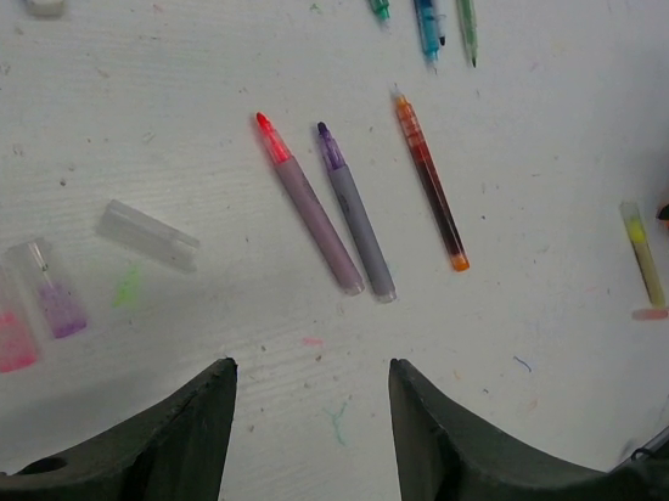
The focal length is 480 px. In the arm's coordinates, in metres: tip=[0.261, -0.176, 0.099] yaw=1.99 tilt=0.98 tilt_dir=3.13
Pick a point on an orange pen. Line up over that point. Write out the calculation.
Orange pen: at (412, 133)
Where the gripper would land: (219, 338)
Gap right in the picture ≈ 0.116 m
Gap up in the picture ≈ 0.118 m
Picture right, in the arm's axes = (cos(yaw), sin(yaw)) = (cos(1.99), sin(1.99)) = (-0.407, 0.913)
Picture up, in the arm's axes = (-sin(yaw), cos(yaw)) = (-0.913, -0.407)
Move = gap right · picture right + gap up · picture up = 0.116 · (-0.407, 0.913) + 0.118 · (-0.913, -0.407) = (-0.155, 0.058) m
New position = tip + move = (0.261, -0.176) + (-0.155, 0.058) = (0.106, -0.118) m
Length of the move = √((-0.155)² + 0.058²) = 0.165 m
Lined up to begin with (within 0.02 m)? 0.165 ≥ 0.02, so no
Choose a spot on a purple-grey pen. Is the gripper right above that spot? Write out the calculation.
Purple-grey pen: at (342, 181)
Where the gripper would land: (219, 338)
Gap right in the picture ≈ 0.064 m
Gap up in the picture ≈ 0.082 m
Picture right, in the arm's axes = (cos(yaw), sin(yaw)) = (cos(1.99), sin(1.99)) = (-0.407, 0.913)
Picture up, in the arm's axes = (-sin(yaw), cos(yaw)) = (-0.913, -0.407)
Move = gap right · picture right + gap up · picture up = 0.064 · (-0.407, 0.913) + 0.082 · (-0.913, -0.407) = (-0.101, 0.025) m
New position = tip + move = (0.261, -0.176) + (-0.101, 0.025) = (0.160, -0.151) m
Length of the move = √((-0.101)² + 0.025²) = 0.104 m
Lined up (within 0.02 m)? 0.104 ≥ 0.02, so no
